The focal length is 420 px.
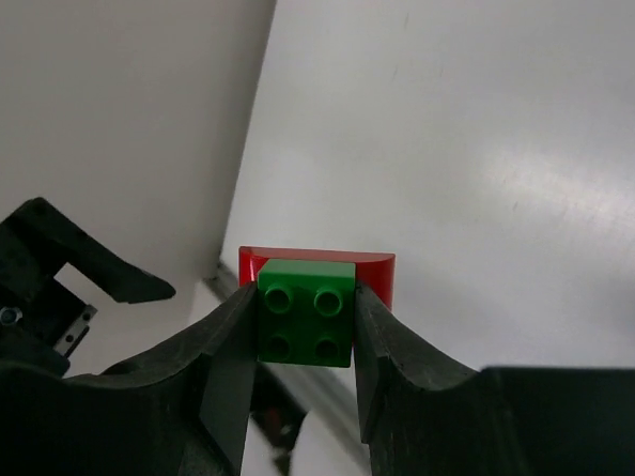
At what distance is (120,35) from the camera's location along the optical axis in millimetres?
630

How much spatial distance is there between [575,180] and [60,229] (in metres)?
0.39

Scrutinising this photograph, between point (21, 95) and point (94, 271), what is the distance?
1.477 ft

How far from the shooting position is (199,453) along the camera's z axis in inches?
2.97

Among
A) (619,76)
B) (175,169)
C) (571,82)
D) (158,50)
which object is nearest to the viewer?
(619,76)

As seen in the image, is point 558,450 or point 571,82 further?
point 571,82

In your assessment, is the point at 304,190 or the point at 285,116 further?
the point at 285,116

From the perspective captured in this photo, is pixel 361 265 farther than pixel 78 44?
No

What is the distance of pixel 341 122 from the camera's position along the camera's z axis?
546 millimetres

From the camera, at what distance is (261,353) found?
13.4 centimetres

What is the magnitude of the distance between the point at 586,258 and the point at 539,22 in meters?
0.21

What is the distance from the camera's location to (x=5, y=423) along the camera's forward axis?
35 mm

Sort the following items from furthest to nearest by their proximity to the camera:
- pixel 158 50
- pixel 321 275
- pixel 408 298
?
pixel 158 50 → pixel 408 298 → pixel 321 275

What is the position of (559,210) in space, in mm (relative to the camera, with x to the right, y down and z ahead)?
(199, -23, 339)

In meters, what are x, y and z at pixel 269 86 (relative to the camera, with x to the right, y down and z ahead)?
(-0.077, -0.247, 0.680)

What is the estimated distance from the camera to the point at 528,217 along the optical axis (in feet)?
1.17

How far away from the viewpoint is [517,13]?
374 mm

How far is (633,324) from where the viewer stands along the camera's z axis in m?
0.30

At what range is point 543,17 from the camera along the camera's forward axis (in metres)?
0.36

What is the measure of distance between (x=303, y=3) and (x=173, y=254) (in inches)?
19.59

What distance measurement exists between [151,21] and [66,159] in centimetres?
25.1

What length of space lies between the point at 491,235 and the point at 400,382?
354 mm

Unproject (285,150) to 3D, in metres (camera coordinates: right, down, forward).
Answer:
(-0.048, -0.132, 0.635)
